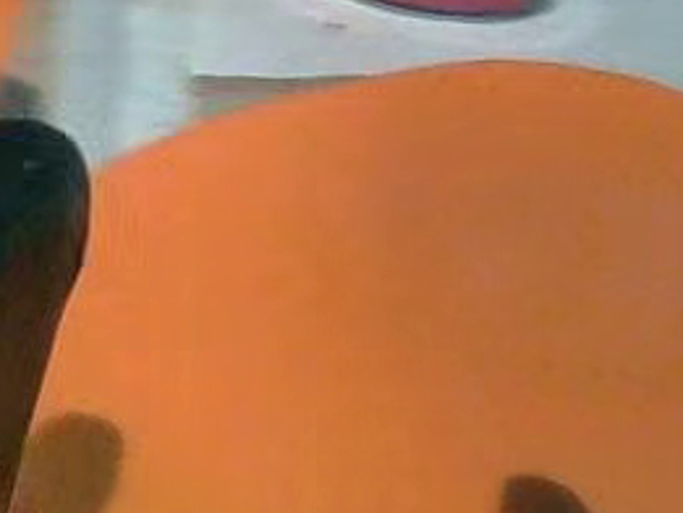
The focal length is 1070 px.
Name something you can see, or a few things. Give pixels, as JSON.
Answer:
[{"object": "plate", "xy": [474, 380]}]

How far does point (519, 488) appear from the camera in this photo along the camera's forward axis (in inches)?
7.06

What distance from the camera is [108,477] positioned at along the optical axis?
0.535 feet

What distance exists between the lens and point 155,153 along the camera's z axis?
0.799 ft

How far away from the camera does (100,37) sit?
1.097 ft

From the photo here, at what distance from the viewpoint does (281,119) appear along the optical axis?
271 mm

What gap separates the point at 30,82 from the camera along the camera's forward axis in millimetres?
299

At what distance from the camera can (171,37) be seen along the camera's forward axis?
0.34 meters

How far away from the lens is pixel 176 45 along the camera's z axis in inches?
13.28
